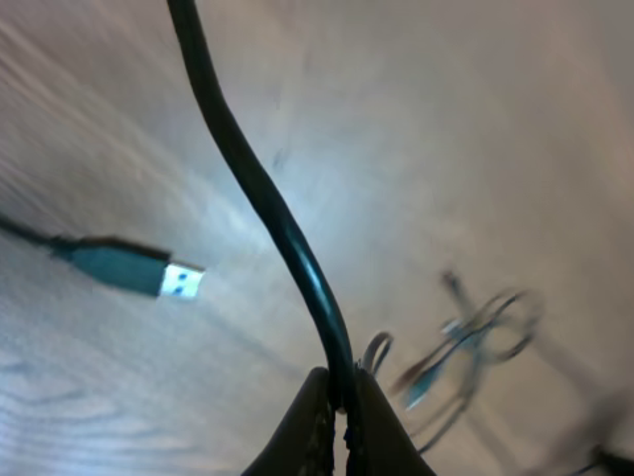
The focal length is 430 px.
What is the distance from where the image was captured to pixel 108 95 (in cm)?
28.2

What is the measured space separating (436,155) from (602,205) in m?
0.234

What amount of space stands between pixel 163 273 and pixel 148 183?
6.3cm

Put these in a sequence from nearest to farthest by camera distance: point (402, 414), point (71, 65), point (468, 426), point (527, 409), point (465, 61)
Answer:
point (71, 65) < point (465, 61) < point (402, 414) < point (468, 426) < point (527, 409)

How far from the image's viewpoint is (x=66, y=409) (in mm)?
298

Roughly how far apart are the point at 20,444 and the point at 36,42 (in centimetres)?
25.4

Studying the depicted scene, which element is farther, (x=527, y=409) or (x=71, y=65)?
(x=527, y=409)

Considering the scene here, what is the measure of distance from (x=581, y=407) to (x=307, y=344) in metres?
0.374

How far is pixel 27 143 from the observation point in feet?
0.888

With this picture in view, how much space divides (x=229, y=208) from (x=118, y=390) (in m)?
0.149

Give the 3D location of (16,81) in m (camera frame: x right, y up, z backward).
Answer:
(-0.177, 0.093, -0.265)

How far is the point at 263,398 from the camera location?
1.140 feet

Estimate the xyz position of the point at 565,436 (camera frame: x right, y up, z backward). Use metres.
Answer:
(0.297, -0.237, -0.488)

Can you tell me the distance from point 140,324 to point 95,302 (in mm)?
32

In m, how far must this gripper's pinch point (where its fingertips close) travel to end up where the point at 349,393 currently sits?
0.011

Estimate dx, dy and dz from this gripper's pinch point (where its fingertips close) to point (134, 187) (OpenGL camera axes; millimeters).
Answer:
(-127, 68, -199)

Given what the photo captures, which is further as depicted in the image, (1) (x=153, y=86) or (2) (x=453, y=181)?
(2) (x=453, y=181)

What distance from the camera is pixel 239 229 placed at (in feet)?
1.056

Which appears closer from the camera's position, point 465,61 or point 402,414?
point 465,61

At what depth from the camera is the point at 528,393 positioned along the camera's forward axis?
0.456 metres

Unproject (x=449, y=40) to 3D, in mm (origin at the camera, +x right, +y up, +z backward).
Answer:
(115, 171, -362)

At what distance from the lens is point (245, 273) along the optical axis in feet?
1.076

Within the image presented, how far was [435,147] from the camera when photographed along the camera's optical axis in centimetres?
37.1

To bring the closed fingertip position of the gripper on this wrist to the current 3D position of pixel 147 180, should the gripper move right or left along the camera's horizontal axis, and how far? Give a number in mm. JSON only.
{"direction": "left", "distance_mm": 119}

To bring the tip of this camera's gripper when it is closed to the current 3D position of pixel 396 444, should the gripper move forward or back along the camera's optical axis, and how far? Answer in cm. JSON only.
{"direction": "back", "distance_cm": 3.4}

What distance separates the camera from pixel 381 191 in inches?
14.09

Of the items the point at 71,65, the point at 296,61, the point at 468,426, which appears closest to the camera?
the point at 71,65
